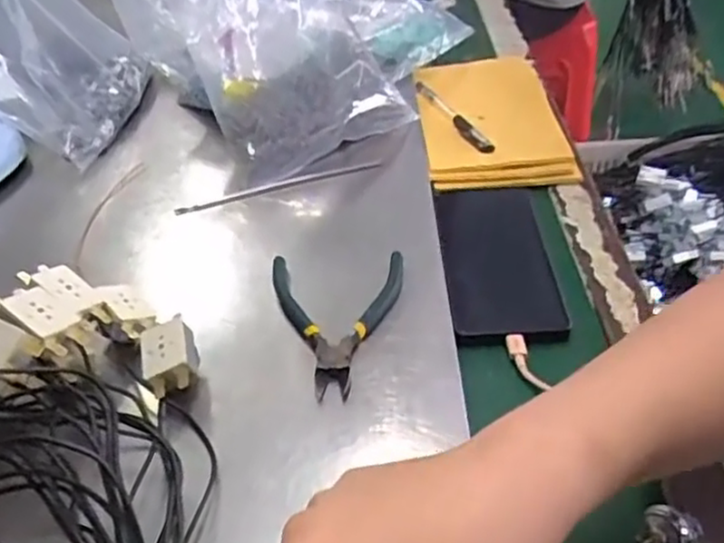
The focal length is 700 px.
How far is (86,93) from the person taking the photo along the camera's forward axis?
0.675 metres

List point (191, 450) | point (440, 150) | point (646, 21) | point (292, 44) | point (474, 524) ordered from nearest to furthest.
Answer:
1. point (474, 524)
2. point (191, 450)
3. point (292, 44)
4. point (440, 150)
5. point (646, 21)

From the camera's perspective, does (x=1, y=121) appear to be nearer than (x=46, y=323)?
No

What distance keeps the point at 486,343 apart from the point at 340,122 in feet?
0.809

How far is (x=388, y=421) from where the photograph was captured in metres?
0.395

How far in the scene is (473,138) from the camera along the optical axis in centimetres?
63.9

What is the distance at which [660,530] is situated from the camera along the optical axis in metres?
0.336

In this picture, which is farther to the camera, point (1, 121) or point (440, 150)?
point (440, 150)

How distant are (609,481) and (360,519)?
3.44 inches

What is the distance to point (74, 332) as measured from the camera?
1.311ft

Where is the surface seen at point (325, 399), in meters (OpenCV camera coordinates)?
(-0.021, 0.074, 0.404)

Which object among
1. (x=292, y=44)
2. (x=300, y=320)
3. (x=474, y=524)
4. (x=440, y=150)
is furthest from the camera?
(x=440, y=150)

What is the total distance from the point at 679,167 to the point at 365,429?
53.53 inches

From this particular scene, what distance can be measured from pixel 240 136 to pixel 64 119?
17.7cm

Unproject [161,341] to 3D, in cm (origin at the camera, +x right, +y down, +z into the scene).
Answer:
(-11.7, 4.1, 40.8)

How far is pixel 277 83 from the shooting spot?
0.594 metres

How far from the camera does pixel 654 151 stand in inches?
60.31

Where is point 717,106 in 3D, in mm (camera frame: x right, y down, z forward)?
(1132, -525, 2230)

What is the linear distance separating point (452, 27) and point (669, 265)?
1.456 feet

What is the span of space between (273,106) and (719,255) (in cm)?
63.4

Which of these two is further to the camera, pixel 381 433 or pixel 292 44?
pixel 292 44

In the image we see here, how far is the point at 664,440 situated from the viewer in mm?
261

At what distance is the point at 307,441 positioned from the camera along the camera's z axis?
1.270ft
